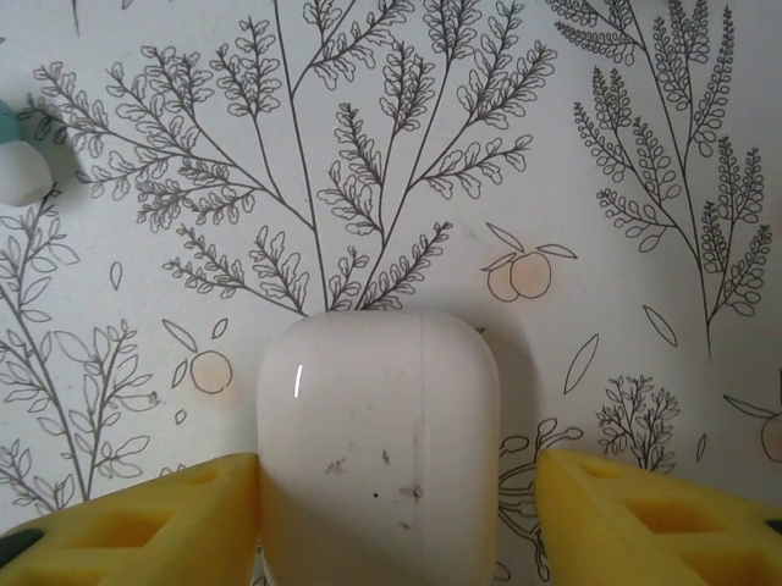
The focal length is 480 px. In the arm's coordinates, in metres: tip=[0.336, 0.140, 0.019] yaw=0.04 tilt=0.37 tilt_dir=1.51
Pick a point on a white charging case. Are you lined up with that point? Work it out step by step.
White charging case: at (375, 447)
Going straight down, the gripper lands at: (400, 474)
Offset right in the image ~ -0.005 m
Offset up in the image ~ 0.009 m
Image right, in the arm's axes = (cos(yaw), sin(yaw)) = (cos(0.04), sin(0.04)) = (0.999, 0.040)
Image up, in the arm's axes = (-sin(yaw), cos(yaw)) = (-0.040, 0.999)
Move = offset right * image right + offset up * image up = -0.005 * (0.999, 0.040) + 0.009 * (-0.040, 0.999) = (-0.005, 0.009) m
Target = tip + move = (0.336, 0.140) + (-0.005, 0.009) = (0.331, 0.149) m
Distance to move = sqrt((-0.005)**2 + 0.009**2) = 0.010 m
Lined up (within 0.02 m)? 0.010 < 0.02, so yes
